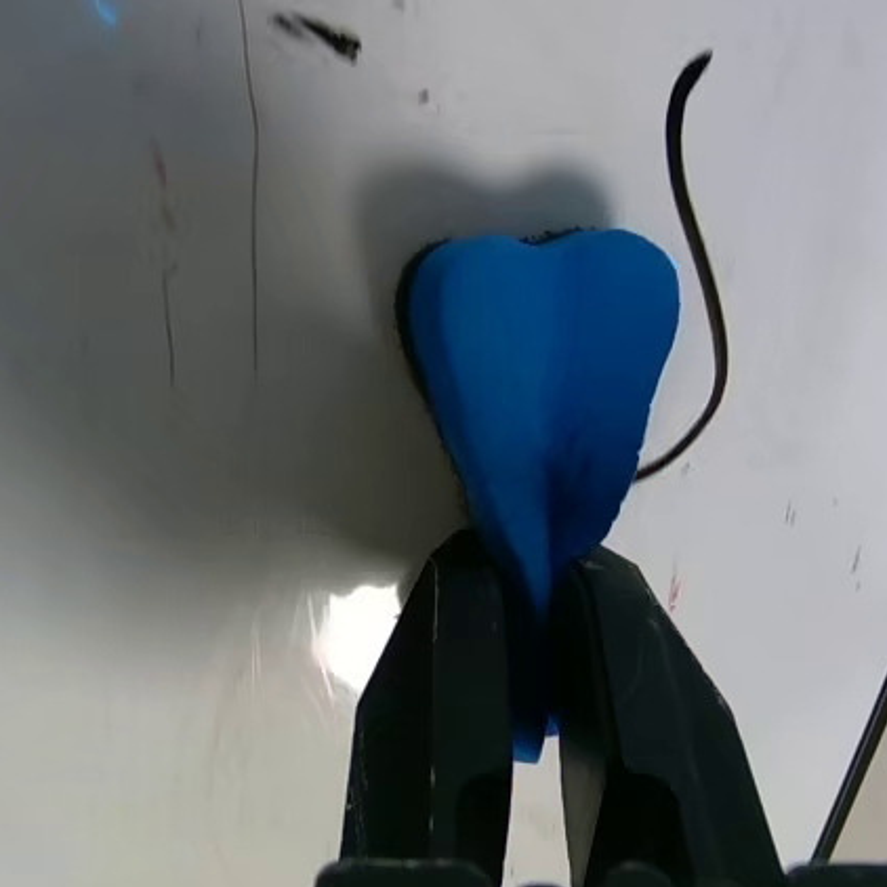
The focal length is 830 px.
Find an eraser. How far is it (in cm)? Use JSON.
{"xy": [543, 381], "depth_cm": 10.7}
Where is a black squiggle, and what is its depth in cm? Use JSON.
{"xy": [719, 341], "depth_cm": 13.6}
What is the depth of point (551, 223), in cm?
11.7
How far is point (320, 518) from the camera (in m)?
0.12
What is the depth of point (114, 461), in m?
0.11
